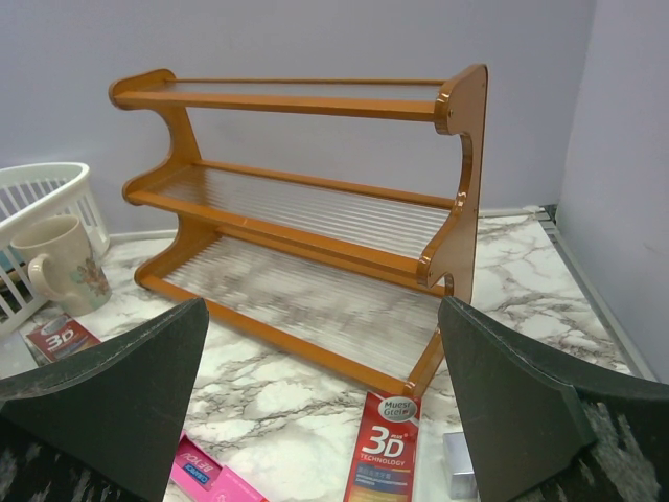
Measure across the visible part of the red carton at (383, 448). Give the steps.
Real span ≈ 5.3 cm
Edge pixels: (355, 446), (415, 452)
Span in the image = √((415 - 355)² + (452 - 446)²) = 60 px
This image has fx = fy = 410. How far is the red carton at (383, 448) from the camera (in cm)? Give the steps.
Distance from the camera = focal length × real span / span in the image = 410 × 5.3 / 60 = 36.2 cm
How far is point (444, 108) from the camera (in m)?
0.324
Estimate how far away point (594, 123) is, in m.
0.602
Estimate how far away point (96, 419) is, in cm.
8.2
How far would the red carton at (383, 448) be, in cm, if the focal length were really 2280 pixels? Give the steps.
Distance from the camera = focal length × real span / span in the image = 2280 × 5.3 / 60 = 201.4 cm
